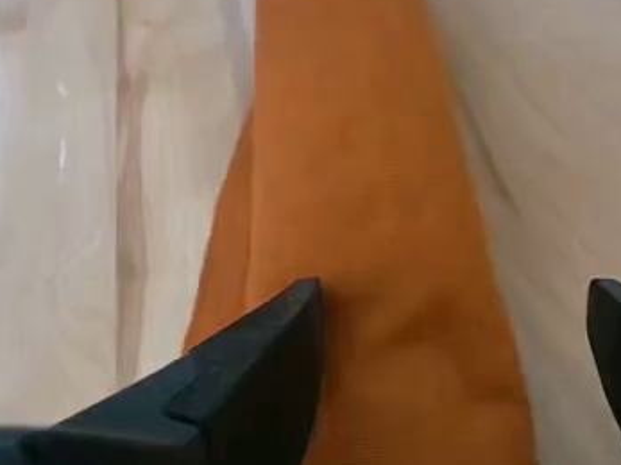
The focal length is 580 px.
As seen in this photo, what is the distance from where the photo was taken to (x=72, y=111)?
9.62 inches

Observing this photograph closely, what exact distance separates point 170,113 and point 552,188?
14.1 cm

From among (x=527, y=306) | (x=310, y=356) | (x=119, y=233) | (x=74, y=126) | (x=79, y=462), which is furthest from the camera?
(x=74, y=126)

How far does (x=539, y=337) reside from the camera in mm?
133

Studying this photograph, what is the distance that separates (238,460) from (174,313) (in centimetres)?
11.2

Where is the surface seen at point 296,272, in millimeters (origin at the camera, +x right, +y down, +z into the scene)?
(-3, 9, 133)

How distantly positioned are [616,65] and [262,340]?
145 mm

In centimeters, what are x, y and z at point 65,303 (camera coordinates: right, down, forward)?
(-7.4, 2.2, 19.3)

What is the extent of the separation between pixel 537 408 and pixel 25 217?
0.183 m

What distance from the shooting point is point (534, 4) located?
7.39 inches

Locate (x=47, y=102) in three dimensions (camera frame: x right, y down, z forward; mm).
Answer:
(-105, -53, 254)

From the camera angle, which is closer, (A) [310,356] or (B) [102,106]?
(A) [310,356]

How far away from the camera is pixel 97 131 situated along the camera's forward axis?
0.233 meters

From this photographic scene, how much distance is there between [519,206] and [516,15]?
0.078 m

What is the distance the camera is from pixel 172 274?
0.603 feet

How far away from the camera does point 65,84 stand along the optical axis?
256 millimetres

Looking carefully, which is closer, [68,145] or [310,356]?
[310,356]

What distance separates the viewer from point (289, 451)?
0.281 feet

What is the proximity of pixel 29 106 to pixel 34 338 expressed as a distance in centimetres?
11.2

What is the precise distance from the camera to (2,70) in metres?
0.278

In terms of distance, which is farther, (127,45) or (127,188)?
(127,45)

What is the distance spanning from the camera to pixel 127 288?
0.187 metres

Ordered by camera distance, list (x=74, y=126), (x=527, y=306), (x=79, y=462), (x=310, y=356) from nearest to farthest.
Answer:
1. (x=79, y=462)
2. (x=310, y=356)
3. (x=527, y=306)
4. (x=74, y=126)
